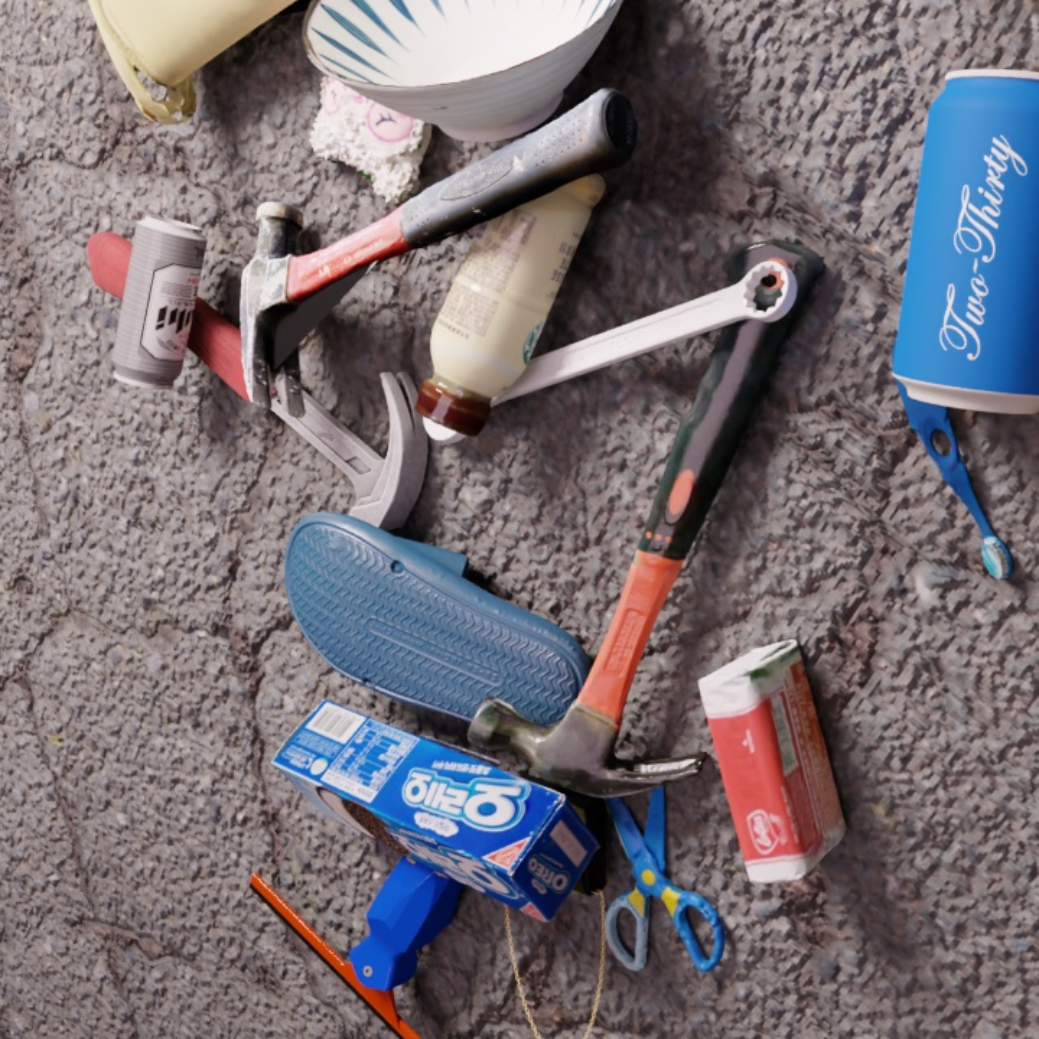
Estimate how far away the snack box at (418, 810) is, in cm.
80.5
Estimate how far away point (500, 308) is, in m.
0.713
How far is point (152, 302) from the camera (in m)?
0.840
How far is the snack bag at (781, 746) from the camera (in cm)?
70.6
